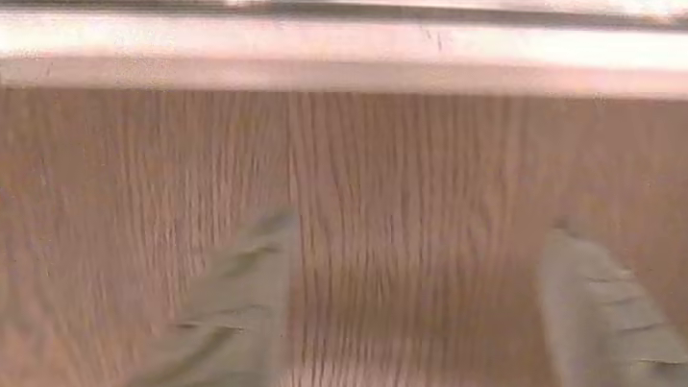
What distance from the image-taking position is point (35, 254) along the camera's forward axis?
0.352 m

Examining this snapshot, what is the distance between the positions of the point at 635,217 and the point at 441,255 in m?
0.118

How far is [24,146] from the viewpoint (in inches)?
13.03

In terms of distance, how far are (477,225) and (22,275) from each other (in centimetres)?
26.1

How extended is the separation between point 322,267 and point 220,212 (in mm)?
66

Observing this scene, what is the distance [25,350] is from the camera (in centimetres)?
37.3

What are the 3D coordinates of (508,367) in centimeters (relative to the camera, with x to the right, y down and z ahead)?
(10.8, 11.4, 39.6)

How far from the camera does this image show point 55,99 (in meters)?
0.323

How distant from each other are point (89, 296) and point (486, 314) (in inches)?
9.38

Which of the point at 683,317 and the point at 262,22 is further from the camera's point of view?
the point at 683,317

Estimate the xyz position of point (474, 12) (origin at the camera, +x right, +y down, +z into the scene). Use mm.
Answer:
(58, -80, 284)

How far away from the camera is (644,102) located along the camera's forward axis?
34.0 cm

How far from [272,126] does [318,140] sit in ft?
0.082

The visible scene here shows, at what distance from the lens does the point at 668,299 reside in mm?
387

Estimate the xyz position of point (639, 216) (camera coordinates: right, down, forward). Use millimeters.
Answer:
(176, 14, 365)

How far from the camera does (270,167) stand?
1.114 ft

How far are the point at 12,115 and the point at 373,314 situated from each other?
0.223m

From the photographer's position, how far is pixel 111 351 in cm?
37.7

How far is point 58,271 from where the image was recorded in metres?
0.357
